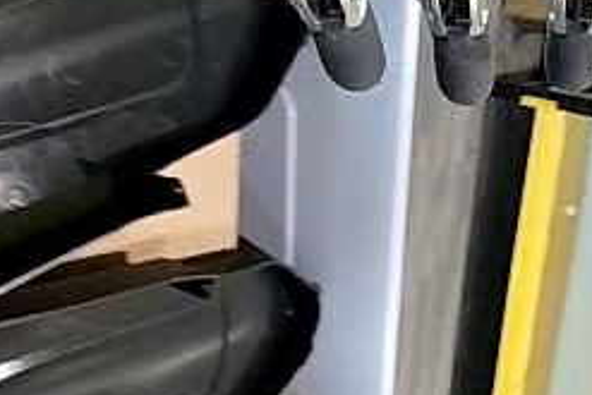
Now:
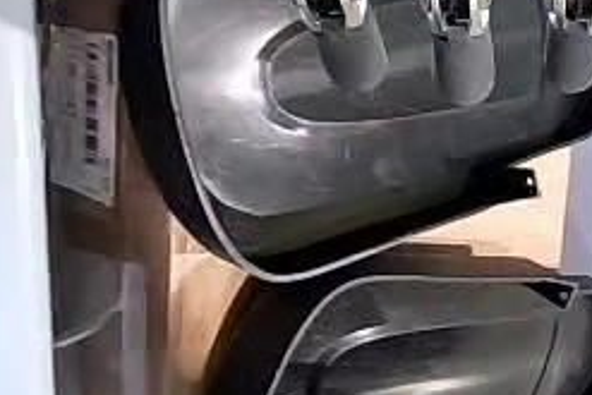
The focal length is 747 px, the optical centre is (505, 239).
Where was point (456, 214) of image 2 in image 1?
[93, 232]
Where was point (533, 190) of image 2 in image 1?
[181, 198]
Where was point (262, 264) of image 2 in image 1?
out of view
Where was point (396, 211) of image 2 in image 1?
[21, 233]
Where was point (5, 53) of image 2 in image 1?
out of view
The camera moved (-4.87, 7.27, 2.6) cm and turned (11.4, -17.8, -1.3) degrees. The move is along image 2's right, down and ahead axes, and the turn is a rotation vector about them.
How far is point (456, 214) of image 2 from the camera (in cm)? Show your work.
In image 1: (93, 232)
Lens distortion: small
With the camera's turn undone = (93, 232) rotated by (-11.4, 17.8, 1.3) degrees = (354, 370)
Shift in y = 370 − 214 = 156 px
Pixels from centre = 370 − 239 = 131 px
Depth = (focal length × move down − pixels from centre × move ahead) / shift = (747 × 7.27 − 131 × 2.6) / 156 = (5430.69 − 340.6) / 156 = 5090.09 / 156 = 32.6 cm
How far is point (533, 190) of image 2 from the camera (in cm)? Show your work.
In image 1: (181, 198)
Lens distortion: small
With the camera's turn undone = (181, 198) rotated by (-11.4, 17.8, 1.3) degrees = (430, 342)
Shift in y = 342 − 190 = 152 px
Pixels from centre = 342 − 239 = 103 px
Depth = (focal length × move down − pixels from centre × move ahead) / shift = (747 × 7.27 − 103 × 2.6) / 152 = (5430.69 − 267.8) / 152 = 5162.89 / 152 = 34.0 cm
